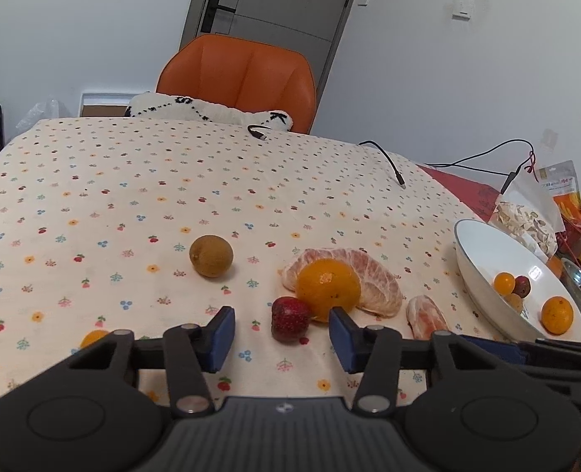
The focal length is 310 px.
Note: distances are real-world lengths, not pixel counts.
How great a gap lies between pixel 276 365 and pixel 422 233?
0.872 feet

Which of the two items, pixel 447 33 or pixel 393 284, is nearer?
pixel 393 284

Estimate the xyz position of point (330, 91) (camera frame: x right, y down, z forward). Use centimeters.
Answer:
(24.4, -87.0, 171.0)

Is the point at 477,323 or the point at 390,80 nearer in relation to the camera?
the point at 477,323

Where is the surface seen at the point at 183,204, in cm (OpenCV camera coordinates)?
(-9.2, -2.7, 25.5)

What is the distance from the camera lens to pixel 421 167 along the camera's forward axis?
0.66 m

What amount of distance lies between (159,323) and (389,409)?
5.30 inches

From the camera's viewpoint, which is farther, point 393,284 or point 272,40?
point 272,40

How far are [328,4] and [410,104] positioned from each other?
2.847ft

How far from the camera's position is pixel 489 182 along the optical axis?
0.90m

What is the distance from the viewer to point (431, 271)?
0.931 feet

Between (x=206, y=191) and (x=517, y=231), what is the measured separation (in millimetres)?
481

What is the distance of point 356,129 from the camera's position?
5.006 feet

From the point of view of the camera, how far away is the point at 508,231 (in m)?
0.45

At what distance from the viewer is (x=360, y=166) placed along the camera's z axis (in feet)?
1.62

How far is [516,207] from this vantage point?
17.22 inches

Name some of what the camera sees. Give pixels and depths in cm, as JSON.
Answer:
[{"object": "flower-print tablecloth", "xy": [121, 196], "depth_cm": 23.8}, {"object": "larger pomelo segment", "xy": [374, 281], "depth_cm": 21.7}, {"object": "smaller pomelo chunk", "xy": [426, 316], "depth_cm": 18.7}]

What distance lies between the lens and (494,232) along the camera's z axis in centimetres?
33.9
